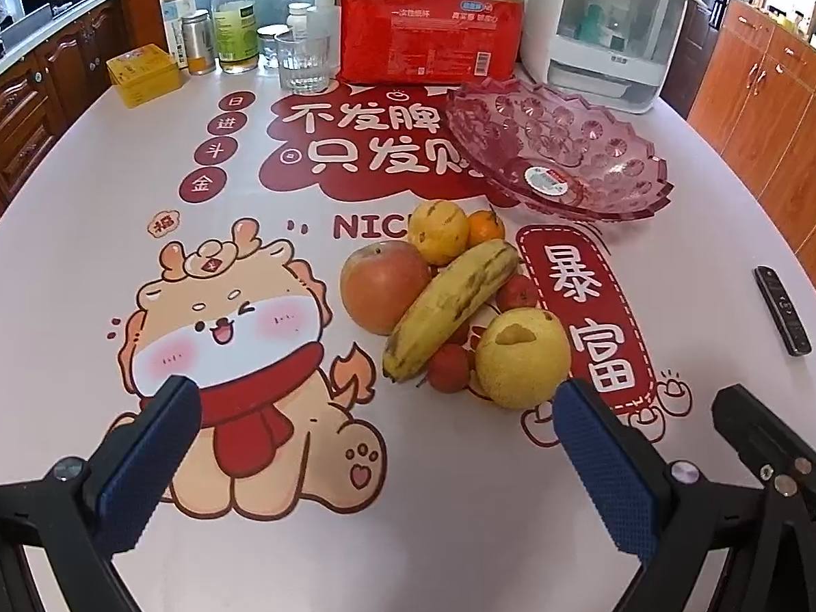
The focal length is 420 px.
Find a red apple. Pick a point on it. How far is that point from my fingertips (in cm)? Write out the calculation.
Where the fingertips would meet: pixel (371, 371), depth ~ 13.1 cm
Red apple: pixel (383, 285), depth ~ 29.3 cm
Forward = object depth - fingertip depth = 29.3 - 13.1 = 16.2 cm
Right of the fingertips ~ 0.8 cm
Down from the fingertips ~ -1.8 cm
Distance = sqrt(forward**2 + right**2 + down**2) = sqrt(16.2**2 + 0.8**2 + (-1.8)**2) = 16.3 cm
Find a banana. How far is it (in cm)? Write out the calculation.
Location: (451, 306)
Opposite edges: (425, 288), (463, 324)
Size in pixels = sqrt((463 - 425)**2 + (324 - 288)**2) = 52 px
Actual size ~ 3.6 cm
Distance = focal length * actual size / size in pixels = 420 * 3.6 / 52 = 29.1 cm
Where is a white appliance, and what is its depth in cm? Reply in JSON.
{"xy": [607, 17], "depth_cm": 51.4}
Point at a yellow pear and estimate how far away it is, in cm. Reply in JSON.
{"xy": [522, 360], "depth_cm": 25.3}
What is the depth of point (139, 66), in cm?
58.2
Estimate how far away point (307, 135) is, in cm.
50.7
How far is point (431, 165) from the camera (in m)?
0.471
